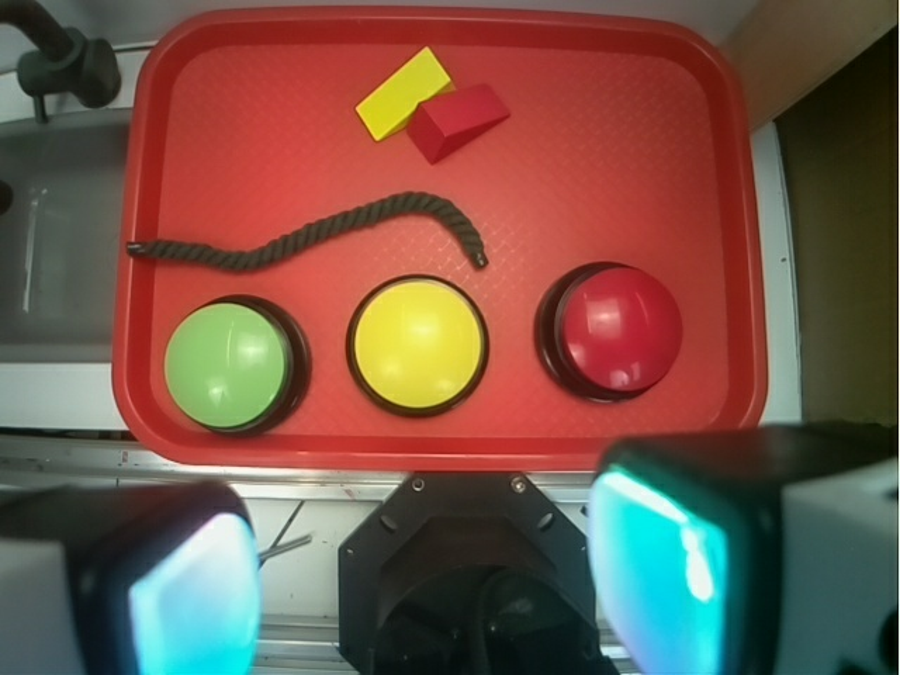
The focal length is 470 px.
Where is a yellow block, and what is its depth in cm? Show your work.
Pixel: (401, 94)
Edges: (365, 127), (440, 65)
Span in the image = √((440 - 365)² + (127 - 65)²) = 97 px
True span ≈ 6.3 cm
Distance from the camera = focal length × true span / span in the image = 470 × 6.3 / 97 = 30.5 cm
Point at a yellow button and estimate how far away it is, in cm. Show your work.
Pixel: (418, 346)
Edges: (348, 346), (485, 346)
Span in the image = 485 - 348 = 137 px
True span ≈ 7.9 cm
Distance from the camera = focal length × true span / span in the image = 470 × 7.9 / 137 = 27.1 cm
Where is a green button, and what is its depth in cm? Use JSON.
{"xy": [229, 366], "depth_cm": 25.9}
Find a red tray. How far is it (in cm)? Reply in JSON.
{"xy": [633, 128], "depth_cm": 31.1}
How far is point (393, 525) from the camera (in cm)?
26.5
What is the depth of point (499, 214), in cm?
30.4
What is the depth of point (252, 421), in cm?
26.2
